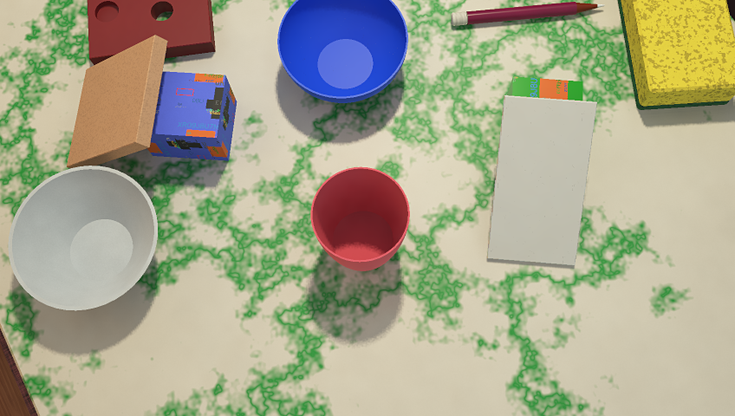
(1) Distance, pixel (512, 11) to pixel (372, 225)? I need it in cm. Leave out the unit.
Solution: 20.3
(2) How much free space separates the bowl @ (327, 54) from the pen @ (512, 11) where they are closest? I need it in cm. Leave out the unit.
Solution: 4.9
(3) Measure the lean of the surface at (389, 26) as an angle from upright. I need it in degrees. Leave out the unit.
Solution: 32
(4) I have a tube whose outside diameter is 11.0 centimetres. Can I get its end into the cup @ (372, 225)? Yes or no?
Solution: no
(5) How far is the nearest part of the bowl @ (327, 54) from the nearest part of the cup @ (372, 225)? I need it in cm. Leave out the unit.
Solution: 6.5
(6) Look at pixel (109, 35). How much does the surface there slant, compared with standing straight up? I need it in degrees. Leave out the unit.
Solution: 90
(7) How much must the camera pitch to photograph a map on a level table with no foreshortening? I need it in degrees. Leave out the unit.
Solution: 18
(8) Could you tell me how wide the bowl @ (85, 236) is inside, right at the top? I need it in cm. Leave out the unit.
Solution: 9.7
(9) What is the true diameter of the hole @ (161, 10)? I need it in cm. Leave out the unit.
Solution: 1.8
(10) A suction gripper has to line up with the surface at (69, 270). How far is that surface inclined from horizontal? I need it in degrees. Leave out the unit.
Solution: 51
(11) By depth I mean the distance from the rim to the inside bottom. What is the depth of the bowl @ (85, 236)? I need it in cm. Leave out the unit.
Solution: 3.6
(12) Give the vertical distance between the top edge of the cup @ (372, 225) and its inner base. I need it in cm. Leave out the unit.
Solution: 6.5
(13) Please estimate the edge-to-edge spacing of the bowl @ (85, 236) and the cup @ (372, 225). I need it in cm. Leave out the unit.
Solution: 10.8
